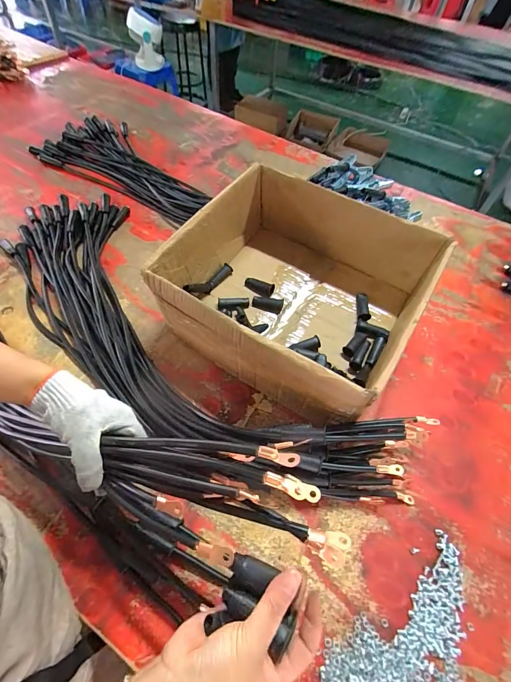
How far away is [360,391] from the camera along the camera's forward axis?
0.409m

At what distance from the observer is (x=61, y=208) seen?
79.9cm

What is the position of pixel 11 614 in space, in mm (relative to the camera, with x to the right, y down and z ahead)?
(-219, 245, 290)

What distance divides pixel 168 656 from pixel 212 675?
0.122 feet

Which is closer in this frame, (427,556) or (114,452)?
(114,452)

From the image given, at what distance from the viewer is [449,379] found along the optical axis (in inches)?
24.66

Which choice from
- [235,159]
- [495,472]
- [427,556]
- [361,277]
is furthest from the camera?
[235,159]

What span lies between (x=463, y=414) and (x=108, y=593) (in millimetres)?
620

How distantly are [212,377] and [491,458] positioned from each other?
498 millimetres

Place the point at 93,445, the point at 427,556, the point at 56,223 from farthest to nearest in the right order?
1. the point at 56,223
2. the point at 427,556
3. the point at 93,445

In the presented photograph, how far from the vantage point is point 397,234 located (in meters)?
0.600

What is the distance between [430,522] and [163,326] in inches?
22.24

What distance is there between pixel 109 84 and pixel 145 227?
0.972 m

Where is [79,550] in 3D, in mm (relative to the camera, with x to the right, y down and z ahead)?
(-234, 279, 432)

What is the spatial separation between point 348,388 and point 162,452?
0.238 meters

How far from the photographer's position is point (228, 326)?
467mm

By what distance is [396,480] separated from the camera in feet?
1.626

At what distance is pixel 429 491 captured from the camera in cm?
50.4

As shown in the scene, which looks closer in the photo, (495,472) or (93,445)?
(93,445)

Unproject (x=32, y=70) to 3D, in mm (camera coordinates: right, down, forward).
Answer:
(-878, -1068, 1310)

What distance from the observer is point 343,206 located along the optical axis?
2.031 feet

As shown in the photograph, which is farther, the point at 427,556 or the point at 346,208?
the point at 346,208

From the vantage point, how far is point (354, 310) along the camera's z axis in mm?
649
